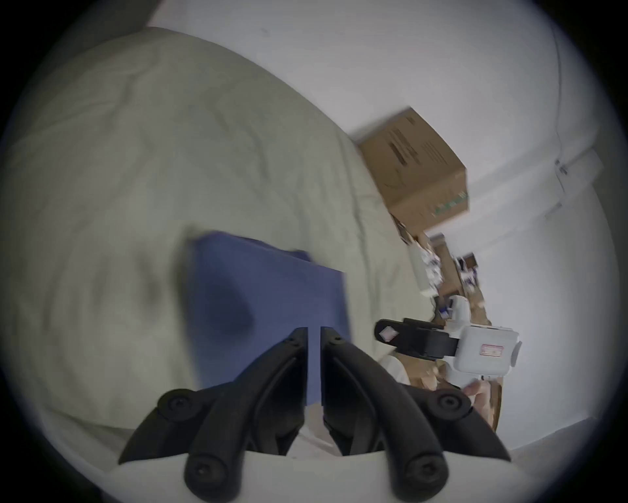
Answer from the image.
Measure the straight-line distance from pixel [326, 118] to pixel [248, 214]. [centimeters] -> 96.6 cm
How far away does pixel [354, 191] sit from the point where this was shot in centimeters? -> 61.5 cm
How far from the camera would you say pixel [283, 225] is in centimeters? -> 29.0 cm
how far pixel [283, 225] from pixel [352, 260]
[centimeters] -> 18.7 cm
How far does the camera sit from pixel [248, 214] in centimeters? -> 24.6 cm
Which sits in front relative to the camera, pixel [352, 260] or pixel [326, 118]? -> Pixel [352, 260]
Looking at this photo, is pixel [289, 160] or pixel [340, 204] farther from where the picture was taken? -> Pixel [340, 204]
